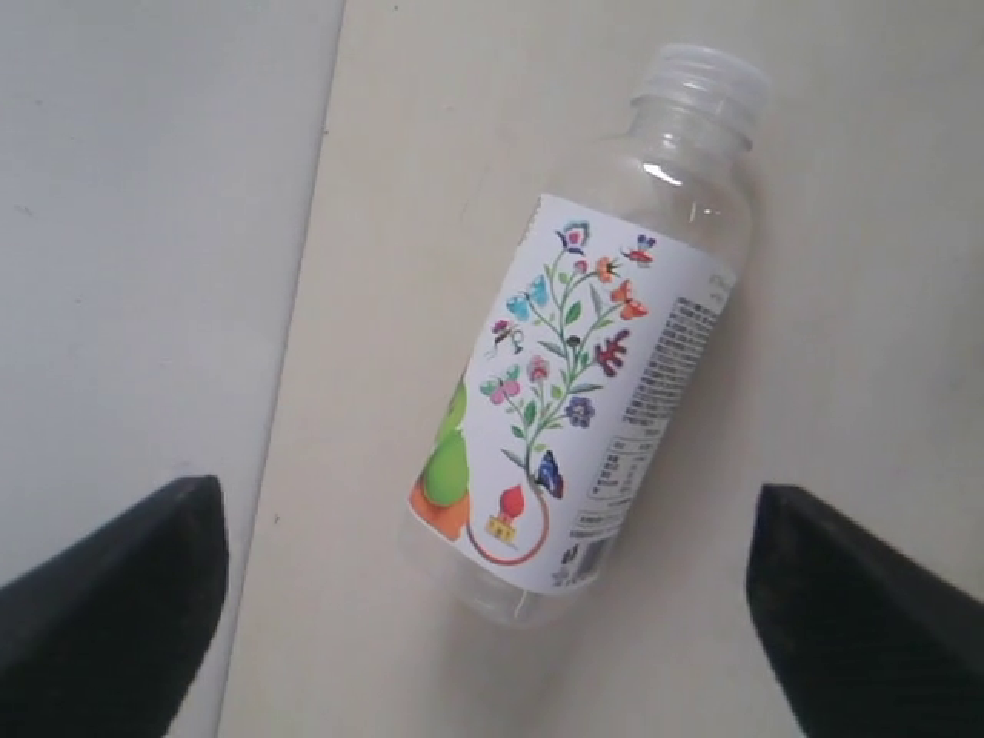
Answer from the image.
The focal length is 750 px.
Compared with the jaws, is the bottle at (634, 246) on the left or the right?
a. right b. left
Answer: a
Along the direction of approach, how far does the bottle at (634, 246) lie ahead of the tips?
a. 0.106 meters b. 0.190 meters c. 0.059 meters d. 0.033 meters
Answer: a
